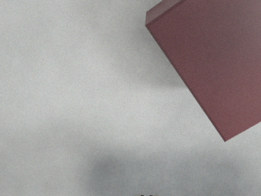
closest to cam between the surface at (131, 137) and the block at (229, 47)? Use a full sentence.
Checking the surface at (131, 137) against the block at (229, 47), the one with less depth is the block at (229, 47).
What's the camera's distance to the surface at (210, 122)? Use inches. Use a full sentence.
The range from the camera to the surface at (210, 122) is 7.7 in.
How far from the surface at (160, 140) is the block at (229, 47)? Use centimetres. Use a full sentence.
The straight-line distance between the block at (229, 47) and the surface at (160, 140) is 12.1 cm.
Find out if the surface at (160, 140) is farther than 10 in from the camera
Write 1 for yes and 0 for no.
0
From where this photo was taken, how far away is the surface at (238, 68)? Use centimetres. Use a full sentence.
From the viewpoint of this photo, the surface at (238, 68) is 10.3 cm away.
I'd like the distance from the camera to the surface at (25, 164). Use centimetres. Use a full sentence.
The distance from the camera to the surface at (25, 164) is 22.2 cm.
